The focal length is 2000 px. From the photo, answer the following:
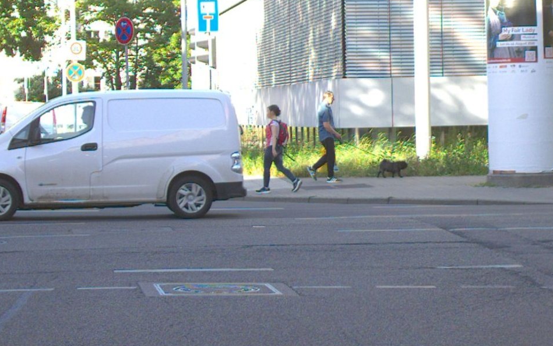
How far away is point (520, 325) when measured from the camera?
47.4 ft

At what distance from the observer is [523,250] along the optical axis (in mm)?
20771

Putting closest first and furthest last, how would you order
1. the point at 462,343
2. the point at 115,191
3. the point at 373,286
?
the point at 462,343, the point at 373,286, the point at 115,191

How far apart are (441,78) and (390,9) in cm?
438

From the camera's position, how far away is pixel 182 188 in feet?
92.8

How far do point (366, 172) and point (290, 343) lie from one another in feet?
89.5

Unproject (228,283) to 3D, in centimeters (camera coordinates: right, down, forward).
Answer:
(-41, 95, 1723)

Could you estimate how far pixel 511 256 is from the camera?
19.9 m

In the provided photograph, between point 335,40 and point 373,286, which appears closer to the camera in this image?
point 373,286

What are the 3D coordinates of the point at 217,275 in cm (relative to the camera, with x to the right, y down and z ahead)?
(-54, 92, 1817)

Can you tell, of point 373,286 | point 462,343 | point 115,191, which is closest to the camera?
point 462,343

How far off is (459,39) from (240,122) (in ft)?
64.6

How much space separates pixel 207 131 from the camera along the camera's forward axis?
28285 millimetres

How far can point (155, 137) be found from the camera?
92.6 ft

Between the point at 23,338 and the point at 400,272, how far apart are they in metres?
5.68

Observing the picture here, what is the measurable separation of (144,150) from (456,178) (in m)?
11.4

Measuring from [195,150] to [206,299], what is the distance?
40.9ft

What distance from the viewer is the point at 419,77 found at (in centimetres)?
4705

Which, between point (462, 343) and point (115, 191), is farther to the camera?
point (115, 191)

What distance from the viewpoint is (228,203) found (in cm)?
2834

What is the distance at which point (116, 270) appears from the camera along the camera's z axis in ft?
61.6

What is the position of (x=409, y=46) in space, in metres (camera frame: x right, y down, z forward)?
(3.14, -2.98, 47.19)
